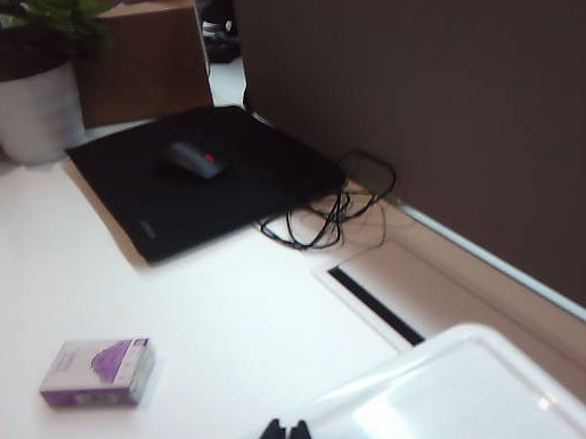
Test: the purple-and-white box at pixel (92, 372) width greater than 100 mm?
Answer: no
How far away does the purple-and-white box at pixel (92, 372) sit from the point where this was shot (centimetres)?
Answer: Estimated at 42.5 cm.
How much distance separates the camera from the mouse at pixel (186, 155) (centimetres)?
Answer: 71.1 cm from the camera.
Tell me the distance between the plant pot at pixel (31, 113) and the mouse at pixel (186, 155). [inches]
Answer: Close to 10.3 in.
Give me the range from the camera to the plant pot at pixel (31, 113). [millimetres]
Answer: Roughly 768 mm.
